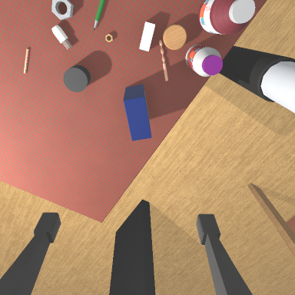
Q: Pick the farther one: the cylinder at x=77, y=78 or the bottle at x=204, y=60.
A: cylinder
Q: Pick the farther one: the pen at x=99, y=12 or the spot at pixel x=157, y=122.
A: spot at pixel x=157, y=122
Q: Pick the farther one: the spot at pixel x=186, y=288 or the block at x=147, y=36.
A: spot at pixel x=186, y=288
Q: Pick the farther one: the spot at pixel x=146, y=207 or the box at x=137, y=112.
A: spot at pixel x=146, y=207
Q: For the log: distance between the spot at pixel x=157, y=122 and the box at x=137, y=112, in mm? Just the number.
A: 122
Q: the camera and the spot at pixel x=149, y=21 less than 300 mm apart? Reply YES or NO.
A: NO
